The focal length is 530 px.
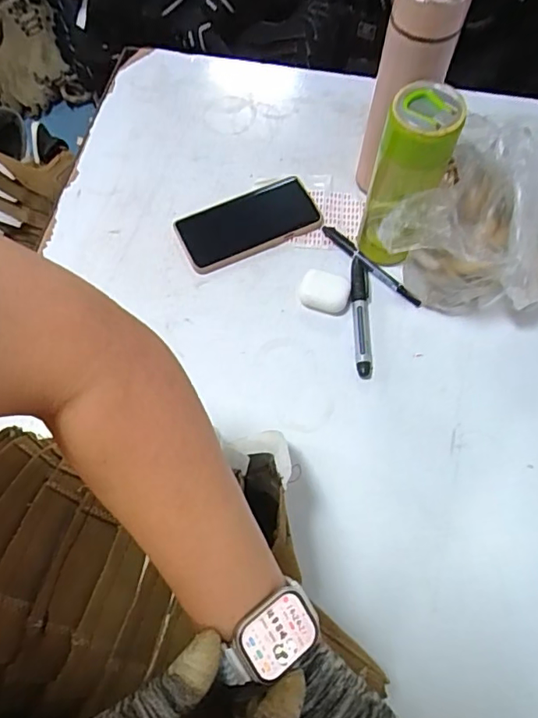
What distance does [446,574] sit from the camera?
487mm

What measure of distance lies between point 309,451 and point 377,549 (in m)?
0.111

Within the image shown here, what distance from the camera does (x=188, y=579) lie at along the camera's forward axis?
0.925ft

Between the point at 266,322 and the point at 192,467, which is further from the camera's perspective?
the point at 266,322

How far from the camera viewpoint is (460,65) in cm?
141.3

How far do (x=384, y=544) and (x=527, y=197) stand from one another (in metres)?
0.366

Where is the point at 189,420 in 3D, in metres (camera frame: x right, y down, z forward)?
(-0.042, 0.032, 0.276)

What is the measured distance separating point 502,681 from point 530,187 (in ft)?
1.498

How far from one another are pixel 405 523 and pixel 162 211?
451 mm

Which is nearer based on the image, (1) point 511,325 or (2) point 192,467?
(2) point 192,467

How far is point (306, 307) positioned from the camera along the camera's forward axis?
594 millimetres

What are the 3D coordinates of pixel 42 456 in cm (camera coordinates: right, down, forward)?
(-16.4, 7.1, 37.7)

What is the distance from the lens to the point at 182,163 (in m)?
0.695

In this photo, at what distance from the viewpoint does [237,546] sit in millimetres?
285

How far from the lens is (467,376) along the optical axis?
0.568 m

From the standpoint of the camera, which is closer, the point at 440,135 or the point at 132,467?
the point at 132,467

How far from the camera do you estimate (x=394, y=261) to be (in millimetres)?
615

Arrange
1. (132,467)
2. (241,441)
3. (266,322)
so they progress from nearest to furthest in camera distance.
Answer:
(132,467), (241,441), (266,322)

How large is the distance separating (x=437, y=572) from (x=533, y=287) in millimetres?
296

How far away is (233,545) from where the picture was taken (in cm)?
28.3

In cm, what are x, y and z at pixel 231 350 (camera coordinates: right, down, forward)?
(-4.0, -0.8, 57.0)

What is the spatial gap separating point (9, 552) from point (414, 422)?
0.381 metres

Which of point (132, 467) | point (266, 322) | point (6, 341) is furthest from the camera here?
point (266, 322)
